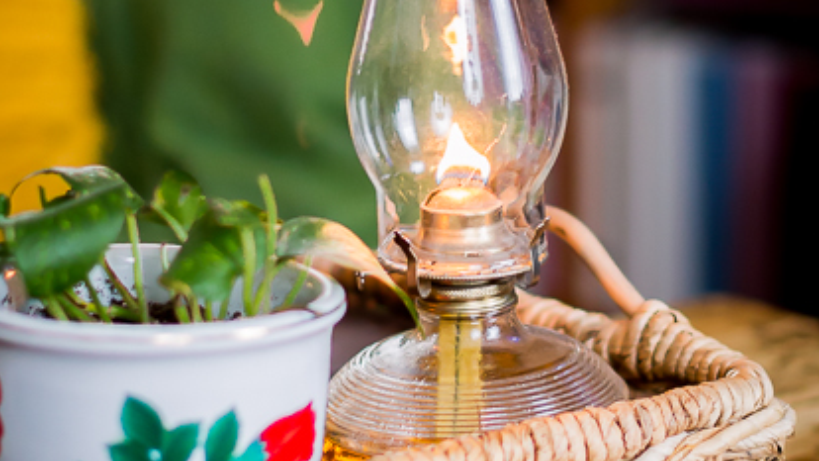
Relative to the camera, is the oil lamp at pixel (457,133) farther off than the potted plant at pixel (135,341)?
Yes.
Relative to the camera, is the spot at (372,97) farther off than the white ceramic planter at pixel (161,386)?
Yes.
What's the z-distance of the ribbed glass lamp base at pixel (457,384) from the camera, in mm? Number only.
1117
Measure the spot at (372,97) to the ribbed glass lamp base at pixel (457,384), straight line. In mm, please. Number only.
133
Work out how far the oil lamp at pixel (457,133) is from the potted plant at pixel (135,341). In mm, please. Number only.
212
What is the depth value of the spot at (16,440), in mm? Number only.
1008
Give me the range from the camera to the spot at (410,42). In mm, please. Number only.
1142
